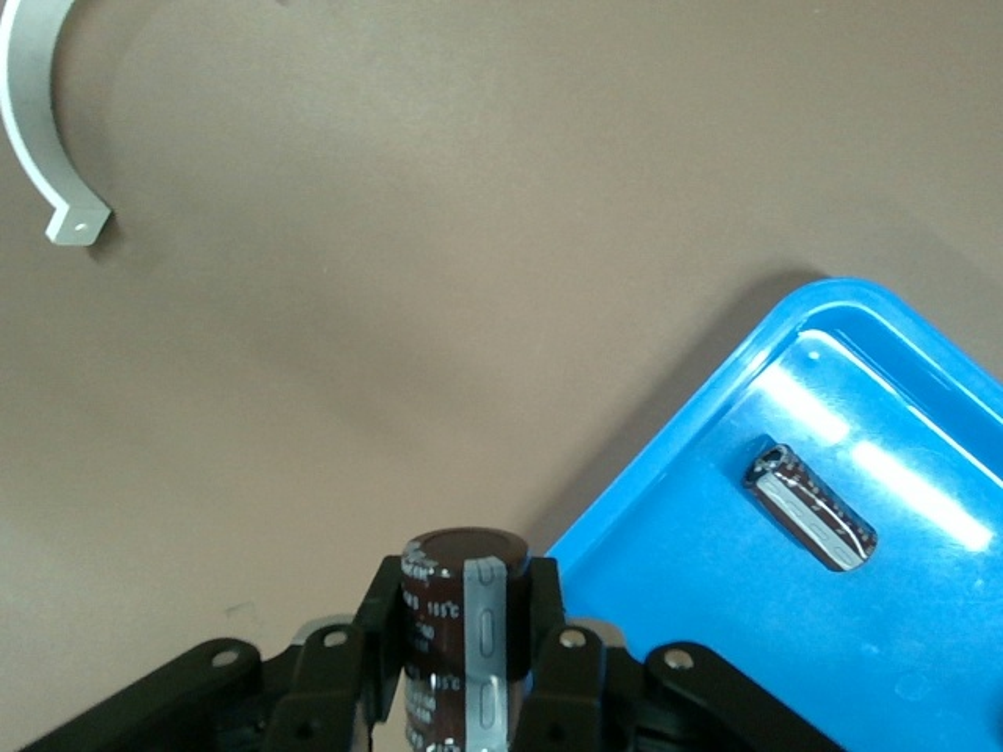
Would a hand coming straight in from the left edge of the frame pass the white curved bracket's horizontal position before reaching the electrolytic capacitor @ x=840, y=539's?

Yes.

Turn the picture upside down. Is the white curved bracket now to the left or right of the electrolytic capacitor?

Right.

